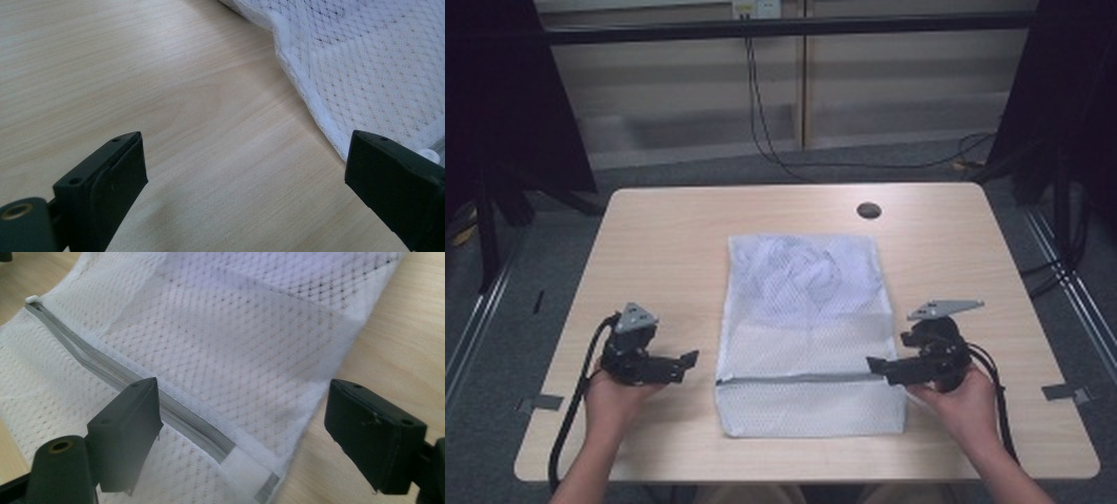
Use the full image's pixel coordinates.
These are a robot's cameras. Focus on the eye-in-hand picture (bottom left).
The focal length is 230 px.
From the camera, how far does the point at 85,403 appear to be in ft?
0.553

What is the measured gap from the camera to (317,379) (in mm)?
144

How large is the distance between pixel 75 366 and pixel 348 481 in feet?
0.671

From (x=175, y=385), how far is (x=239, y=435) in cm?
5.6

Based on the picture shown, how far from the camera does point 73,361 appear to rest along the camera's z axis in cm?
18.6

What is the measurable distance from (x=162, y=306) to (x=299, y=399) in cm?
13.3

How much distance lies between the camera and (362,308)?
14.9 centimetres

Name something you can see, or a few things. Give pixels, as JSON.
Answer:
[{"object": "mesh", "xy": [236, 331]}]

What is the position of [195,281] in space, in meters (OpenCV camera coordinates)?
(-0.022, -0.079, 0.188)

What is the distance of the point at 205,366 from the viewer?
0.533 ft

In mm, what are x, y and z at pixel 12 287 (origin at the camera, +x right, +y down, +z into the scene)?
(-247, -107, 268)

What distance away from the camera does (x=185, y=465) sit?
13.5cm

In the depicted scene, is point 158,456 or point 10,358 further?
point 10,358

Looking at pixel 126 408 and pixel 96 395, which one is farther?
pixel 96 395

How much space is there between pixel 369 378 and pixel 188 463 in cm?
12.1

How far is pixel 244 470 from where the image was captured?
0.130 m

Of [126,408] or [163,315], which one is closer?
[126,408]

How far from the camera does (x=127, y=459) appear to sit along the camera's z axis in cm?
7.0
